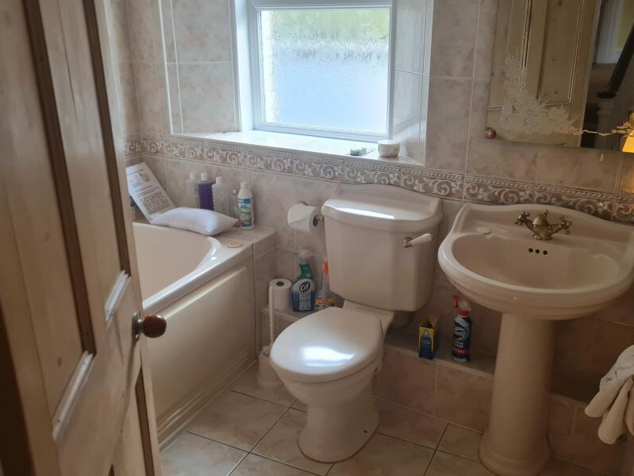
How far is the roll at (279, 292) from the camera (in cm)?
272.1
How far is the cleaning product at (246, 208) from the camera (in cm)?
275.3
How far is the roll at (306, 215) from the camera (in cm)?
255.9
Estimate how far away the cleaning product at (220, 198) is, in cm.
282.2
